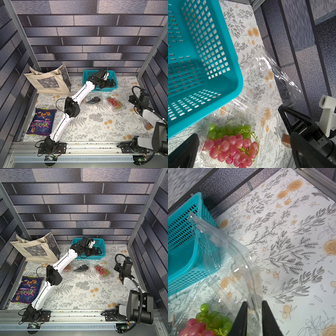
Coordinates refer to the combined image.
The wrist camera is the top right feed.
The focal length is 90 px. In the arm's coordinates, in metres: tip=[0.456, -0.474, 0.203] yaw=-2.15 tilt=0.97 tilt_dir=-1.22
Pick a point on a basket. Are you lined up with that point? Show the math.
Basket: at (235, 81)
Going straight down, the gripper lands at: (194, 121)
Gap right in the image ≈ 0.041 m
Gap up in the image ≈ 0.077 m
Image right, in the arm's axes = (cos(yaw), sin(yaw)) = (cos(-2.15), sin(-2.15)) = (-0.547, -0.837)
Image up, in the arm's axes = (-sin(yaw), cos(yaw)) = (0.837, -0.547)
Move = gap right * image right + gap up * image up = 0.041 * (-0.547, -0.837) + 0.077 * (0.837, -0.547) = (0.042, -0.076) m
New position = tip + move = (0.456, -0.474) + (0.042, -0.076) = (0.498, -0.550) m
Distance to move = sqrt(0.042^2 + (-0.076)^2) = 0.087 m
Lined up (within 0.02 m)? 0.087 >= 0.02, so no
